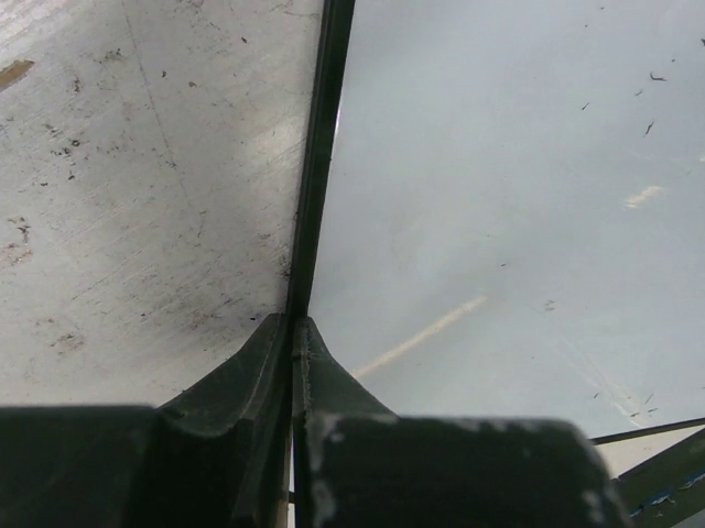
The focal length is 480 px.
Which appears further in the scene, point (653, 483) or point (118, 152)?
point (653, 483)

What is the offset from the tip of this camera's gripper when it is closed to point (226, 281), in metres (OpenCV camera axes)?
(-0.018, -0.014, -0.012)

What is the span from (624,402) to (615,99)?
167mm

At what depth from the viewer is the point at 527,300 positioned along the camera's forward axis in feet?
0.60

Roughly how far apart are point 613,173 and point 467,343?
0.08m

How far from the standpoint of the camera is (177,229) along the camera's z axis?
0.402ft

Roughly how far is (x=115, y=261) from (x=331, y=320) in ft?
0.23

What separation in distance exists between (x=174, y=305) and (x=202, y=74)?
0.212ft

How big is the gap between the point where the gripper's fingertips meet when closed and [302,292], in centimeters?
1.1

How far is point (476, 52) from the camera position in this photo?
126 mm

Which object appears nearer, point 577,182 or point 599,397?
point 577,182

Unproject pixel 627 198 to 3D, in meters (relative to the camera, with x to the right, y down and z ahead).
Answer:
(0.094, -0.023, 0.173)

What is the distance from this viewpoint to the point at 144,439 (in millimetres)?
35

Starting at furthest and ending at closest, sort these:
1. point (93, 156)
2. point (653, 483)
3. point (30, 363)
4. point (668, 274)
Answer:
point (653, 483)
point (668, 274)
point (30, 363)
point (93, 156)

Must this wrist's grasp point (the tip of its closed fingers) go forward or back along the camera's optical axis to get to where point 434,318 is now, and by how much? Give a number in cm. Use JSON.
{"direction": "forward", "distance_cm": 2.5}

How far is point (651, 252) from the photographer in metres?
0.19

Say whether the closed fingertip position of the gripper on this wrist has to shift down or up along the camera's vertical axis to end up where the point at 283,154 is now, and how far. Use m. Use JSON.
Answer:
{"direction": "up", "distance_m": 0.047}

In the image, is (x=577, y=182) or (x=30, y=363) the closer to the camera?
(x=30, y=363)

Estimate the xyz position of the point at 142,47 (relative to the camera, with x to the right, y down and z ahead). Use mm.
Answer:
(-45, -46, 98)

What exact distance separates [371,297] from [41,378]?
0.340ft

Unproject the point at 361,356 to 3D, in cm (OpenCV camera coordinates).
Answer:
(0.3, 3.3, 17.1)

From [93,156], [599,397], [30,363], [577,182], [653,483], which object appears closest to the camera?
[93,156]

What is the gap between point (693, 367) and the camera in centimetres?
25.4

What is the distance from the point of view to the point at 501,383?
208 millimetres

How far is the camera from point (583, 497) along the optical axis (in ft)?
0.10

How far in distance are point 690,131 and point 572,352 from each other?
0.10m

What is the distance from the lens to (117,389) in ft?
0.47
